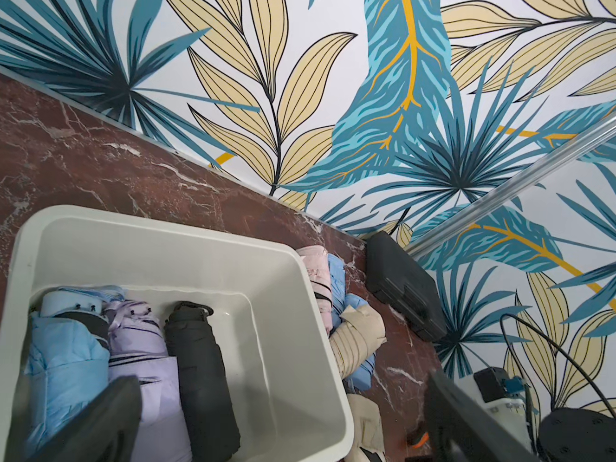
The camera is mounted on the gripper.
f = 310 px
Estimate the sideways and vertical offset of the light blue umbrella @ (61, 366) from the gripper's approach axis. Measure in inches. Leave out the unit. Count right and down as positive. (-7.2, 5.5)
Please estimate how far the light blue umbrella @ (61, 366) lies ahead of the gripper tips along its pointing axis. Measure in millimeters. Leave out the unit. 116
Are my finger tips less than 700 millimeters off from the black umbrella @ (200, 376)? yes
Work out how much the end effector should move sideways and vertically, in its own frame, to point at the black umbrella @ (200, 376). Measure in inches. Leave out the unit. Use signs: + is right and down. (-3.4, 8.7)
